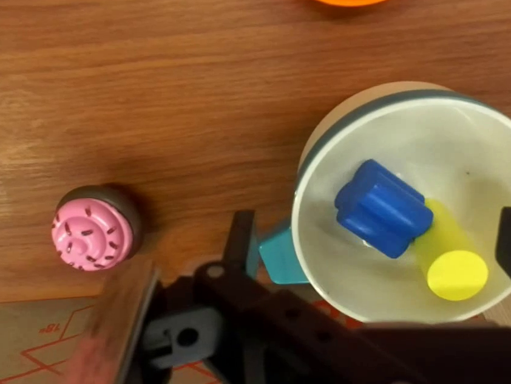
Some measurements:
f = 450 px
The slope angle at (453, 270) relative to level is 13 deg.
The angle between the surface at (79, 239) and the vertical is 71 deg.
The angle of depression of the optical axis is 64 deg.
